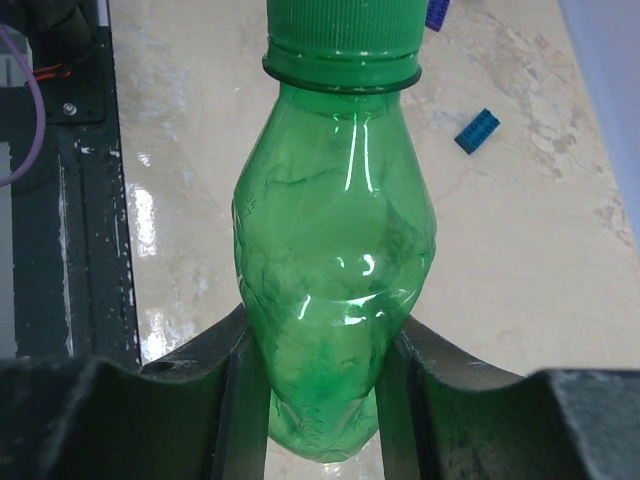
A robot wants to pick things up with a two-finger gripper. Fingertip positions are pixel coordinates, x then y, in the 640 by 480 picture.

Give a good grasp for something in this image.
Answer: [[462, 120], [487, 146]]

